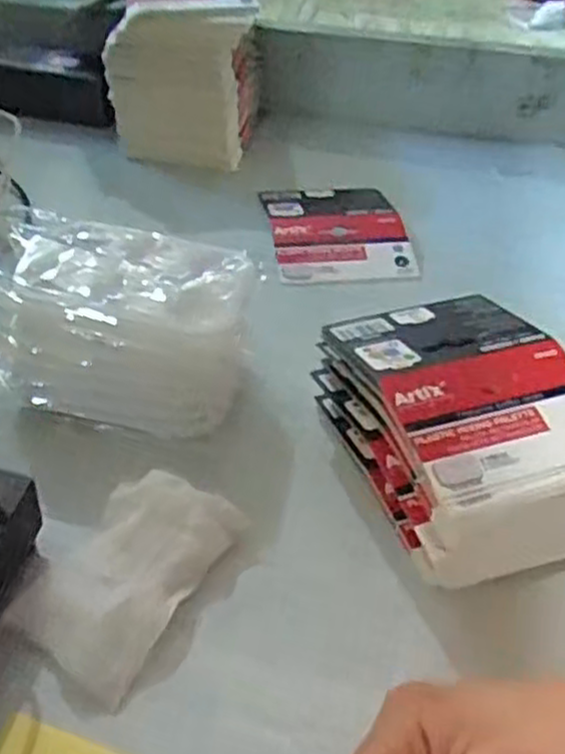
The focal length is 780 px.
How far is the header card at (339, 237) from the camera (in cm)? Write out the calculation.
Edge pixels: (272, 243), (408, 236)
Real span ~ 10.5 cm
Span in the image = sqrt((408 - 272)**2 + (243 - 236)**2) = 136 px
Depth = focal length * real span / span in the image = 780 * 10.5 / 136 = 60.2 cm
